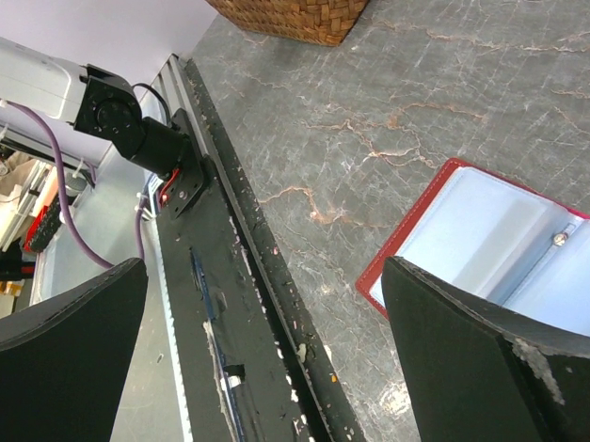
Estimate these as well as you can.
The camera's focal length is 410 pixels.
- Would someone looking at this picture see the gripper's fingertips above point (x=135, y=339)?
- yes
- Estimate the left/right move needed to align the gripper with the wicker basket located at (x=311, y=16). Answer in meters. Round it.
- 0.04 m to the right
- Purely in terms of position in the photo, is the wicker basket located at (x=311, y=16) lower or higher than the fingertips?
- higher
